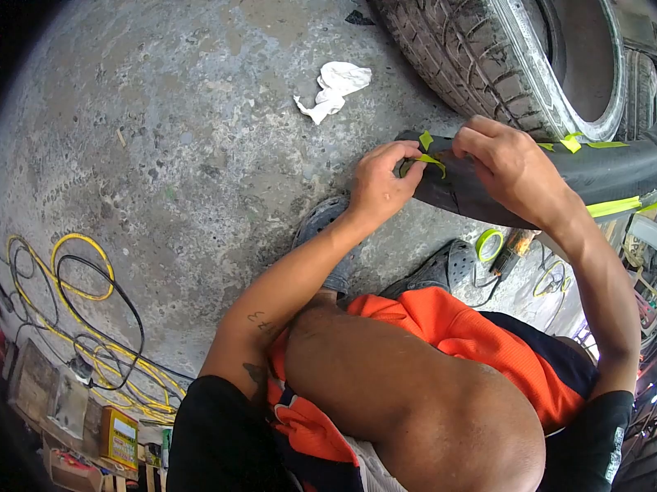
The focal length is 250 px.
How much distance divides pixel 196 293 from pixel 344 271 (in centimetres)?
29.3

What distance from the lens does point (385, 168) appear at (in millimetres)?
294

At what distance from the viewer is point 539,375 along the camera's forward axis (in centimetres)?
17.5

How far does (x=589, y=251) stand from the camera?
0.464 ft

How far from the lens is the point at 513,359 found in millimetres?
202

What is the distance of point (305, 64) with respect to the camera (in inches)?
11.73

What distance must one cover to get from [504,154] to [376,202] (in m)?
0.171

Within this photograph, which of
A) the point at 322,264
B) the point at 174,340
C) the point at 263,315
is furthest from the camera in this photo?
the point at 174,340

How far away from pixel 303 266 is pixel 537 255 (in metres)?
0.847

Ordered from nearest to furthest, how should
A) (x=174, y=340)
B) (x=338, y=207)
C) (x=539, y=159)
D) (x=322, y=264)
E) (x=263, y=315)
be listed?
(x=539, y=159)
(x=263, y=315)
(x=322, y=264)
(x=338, y=207)
(x=174, y=340)

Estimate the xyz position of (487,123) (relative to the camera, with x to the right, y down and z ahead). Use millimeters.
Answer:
(143, -117, 180)

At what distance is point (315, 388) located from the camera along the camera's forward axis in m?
0.154

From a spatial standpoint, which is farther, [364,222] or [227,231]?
[227,231]

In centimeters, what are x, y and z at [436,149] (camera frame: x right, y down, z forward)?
(14.9, -14.0, 31.7)

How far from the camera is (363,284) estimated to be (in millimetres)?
535

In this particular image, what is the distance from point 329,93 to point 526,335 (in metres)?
0.430

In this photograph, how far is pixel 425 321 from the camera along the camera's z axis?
0.332 metres

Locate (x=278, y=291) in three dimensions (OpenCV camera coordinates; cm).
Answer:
(-6.1, 5.5, 29.9)

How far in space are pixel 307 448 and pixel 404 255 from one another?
456 mm

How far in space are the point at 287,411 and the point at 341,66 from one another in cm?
40.5

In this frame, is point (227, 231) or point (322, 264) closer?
point (322, 264)

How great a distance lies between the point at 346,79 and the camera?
31.3 centimetres
